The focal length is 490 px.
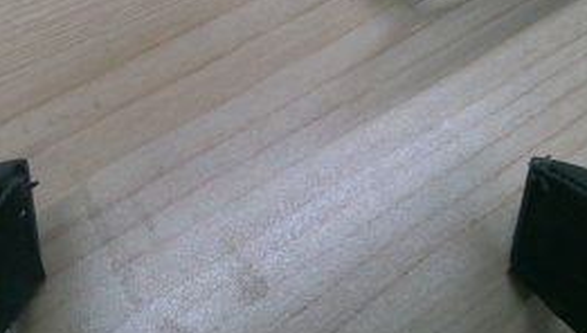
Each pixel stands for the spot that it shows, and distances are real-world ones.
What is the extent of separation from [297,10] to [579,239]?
80 millimetres

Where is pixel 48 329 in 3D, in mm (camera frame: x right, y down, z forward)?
(-46, 31, 86)

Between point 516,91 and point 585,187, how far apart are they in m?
0.050

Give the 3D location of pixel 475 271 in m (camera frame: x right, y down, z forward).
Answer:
(0.035, 0.020, 0.102)

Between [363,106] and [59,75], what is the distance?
7.2cm

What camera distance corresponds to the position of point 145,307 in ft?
0.297

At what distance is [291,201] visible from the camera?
4.05 inches

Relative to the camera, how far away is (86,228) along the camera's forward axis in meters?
0.095

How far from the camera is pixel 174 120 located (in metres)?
0.107

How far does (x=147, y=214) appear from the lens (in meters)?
0.098

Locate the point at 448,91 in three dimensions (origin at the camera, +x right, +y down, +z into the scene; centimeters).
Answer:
(3.5, -1.8, 11.9)

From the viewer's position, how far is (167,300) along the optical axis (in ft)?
0.300

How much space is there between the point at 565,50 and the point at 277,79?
7.1 centimetres

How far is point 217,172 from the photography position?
0.104 m

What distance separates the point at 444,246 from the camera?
0.103 metres

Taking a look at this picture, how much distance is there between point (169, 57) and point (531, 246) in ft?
0.275

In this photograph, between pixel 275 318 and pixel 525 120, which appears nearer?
pixel 275 318

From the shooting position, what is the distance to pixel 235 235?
0.323ft

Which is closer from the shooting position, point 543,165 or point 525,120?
point 543,165

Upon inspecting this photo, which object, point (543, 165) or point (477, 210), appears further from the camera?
point (477, 210)
